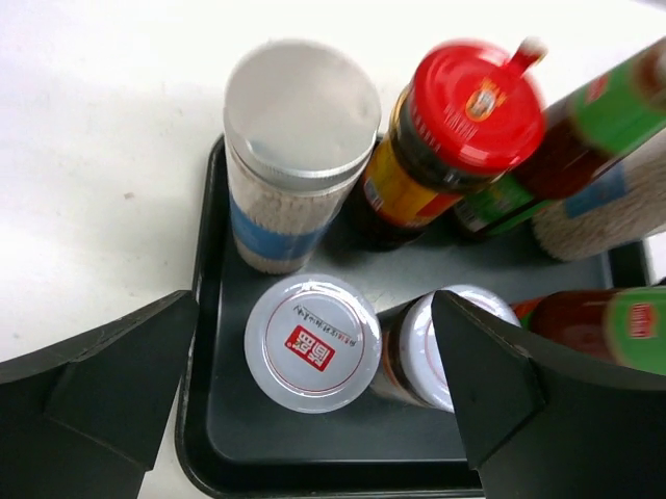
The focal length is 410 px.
[request] Could you tell me how far to the left or right the black tray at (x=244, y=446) is from the fingers?
[reply] Left: 0.045 metres
[request] Is the robot's tool lined up with the white-lidded jar at (x=313, y=333), allowing 0.01 metres of error? True or false?
[reply] False
